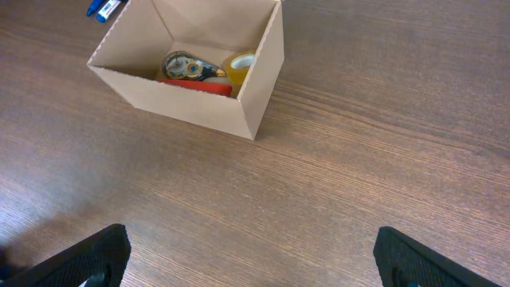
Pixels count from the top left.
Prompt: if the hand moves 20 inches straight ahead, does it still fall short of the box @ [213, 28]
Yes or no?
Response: no

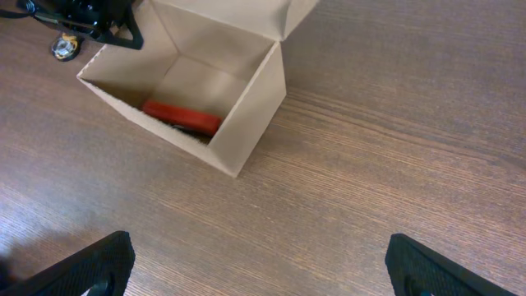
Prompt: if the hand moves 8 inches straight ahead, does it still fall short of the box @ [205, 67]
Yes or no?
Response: yes

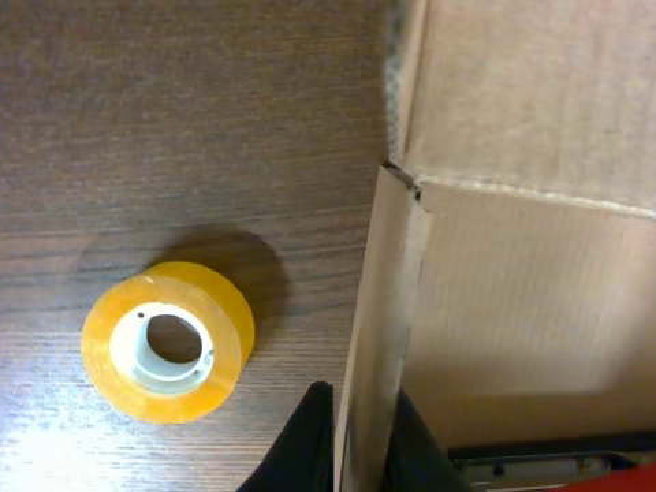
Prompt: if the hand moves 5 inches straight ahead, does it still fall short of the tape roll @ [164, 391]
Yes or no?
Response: no

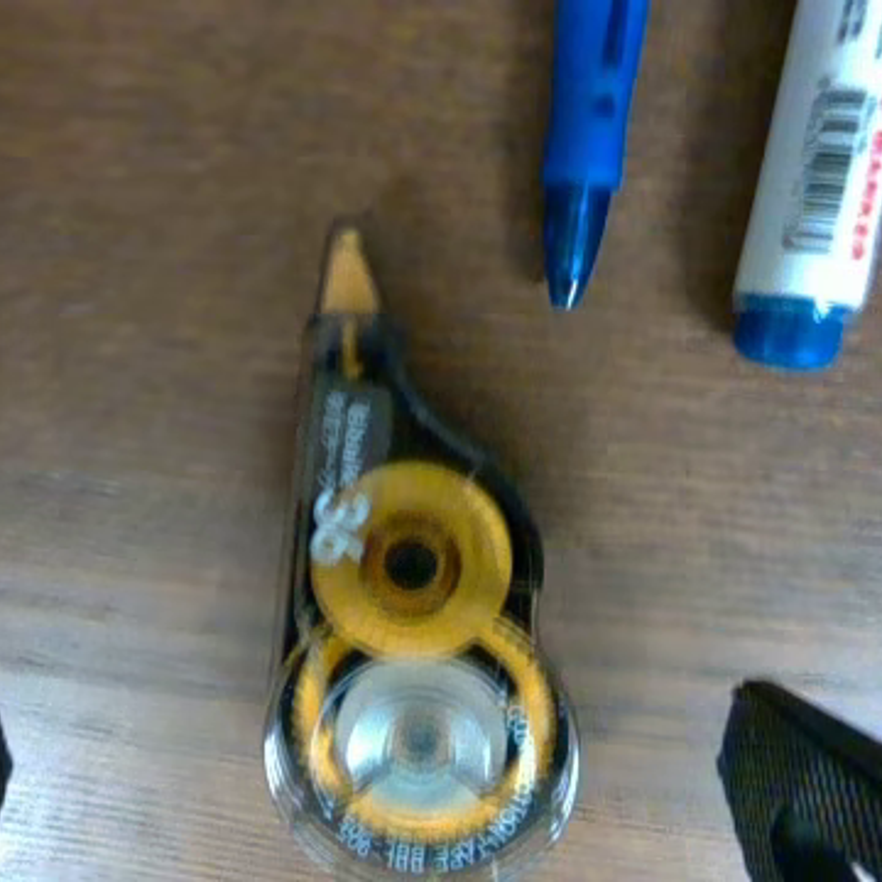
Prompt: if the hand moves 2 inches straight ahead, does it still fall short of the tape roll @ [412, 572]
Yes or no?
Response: no

